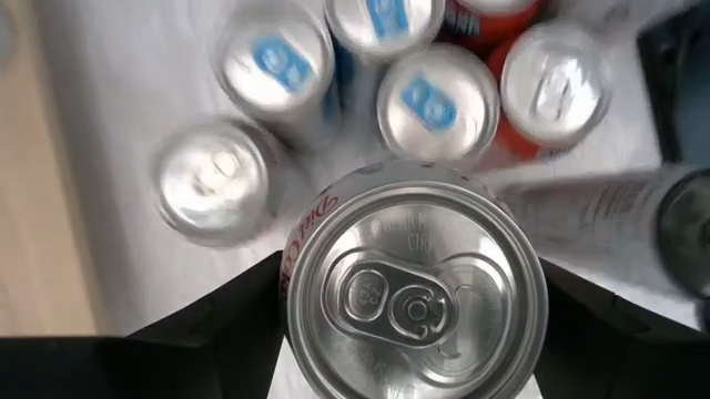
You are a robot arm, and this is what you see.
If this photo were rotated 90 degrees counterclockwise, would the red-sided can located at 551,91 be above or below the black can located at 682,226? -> below
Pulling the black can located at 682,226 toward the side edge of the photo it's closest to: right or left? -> right
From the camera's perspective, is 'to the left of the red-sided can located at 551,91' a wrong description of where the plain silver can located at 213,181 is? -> no
